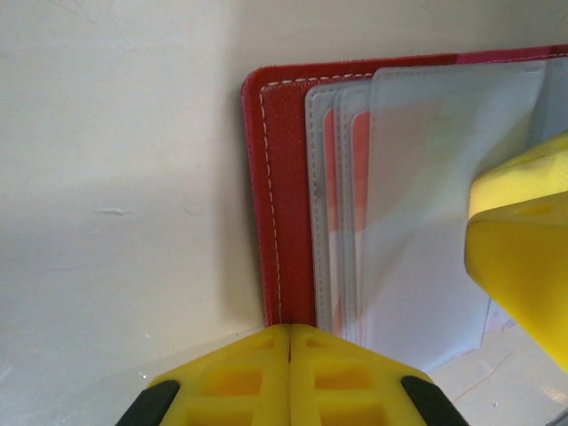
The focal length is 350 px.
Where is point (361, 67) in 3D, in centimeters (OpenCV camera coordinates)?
(1.7, -3.3, 7.9)

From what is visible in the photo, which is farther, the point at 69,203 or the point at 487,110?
the point at 487,110

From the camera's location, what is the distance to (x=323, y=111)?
0.242 ft

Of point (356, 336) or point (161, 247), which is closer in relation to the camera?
point (161, 247)

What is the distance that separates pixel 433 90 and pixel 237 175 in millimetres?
52

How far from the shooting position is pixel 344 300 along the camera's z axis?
0.090 m

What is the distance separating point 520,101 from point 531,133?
0.012 meters

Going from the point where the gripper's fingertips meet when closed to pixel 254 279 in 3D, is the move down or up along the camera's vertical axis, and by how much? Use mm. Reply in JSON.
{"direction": "up", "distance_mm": 19}

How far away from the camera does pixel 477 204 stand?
98mm

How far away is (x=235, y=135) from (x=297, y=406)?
5.2 cm

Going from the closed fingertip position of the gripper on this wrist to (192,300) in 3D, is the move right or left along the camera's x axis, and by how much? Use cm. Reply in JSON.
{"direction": "left", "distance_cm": 2.3}

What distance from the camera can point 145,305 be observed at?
0.075 meters

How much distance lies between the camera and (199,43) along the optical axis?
0.210 feet

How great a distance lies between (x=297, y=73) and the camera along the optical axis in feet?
0.238

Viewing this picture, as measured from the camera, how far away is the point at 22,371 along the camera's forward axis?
6.8 cm

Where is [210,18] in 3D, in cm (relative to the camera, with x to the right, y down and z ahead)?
(-1.4, -3.6, 6.4)

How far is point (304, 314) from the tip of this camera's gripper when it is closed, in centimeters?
1.1

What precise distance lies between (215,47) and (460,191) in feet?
0.241

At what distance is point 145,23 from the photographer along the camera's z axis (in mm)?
59

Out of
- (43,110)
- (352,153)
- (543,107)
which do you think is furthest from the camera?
(543,107)

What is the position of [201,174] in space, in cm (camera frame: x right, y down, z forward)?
(-1.7, -0.8, 7.2)

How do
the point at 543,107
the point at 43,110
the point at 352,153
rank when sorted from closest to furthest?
the point at 43,110 < the point at 352,153 < the point at 543,107

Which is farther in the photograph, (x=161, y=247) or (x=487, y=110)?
(x=487, y=110)

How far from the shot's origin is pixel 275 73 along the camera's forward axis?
0.233ft

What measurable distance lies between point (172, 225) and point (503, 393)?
0.628ft

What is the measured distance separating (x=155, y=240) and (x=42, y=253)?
2.0cm

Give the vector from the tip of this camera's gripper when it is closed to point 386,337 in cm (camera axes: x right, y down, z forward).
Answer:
(2.8, 0.2, 0.8)
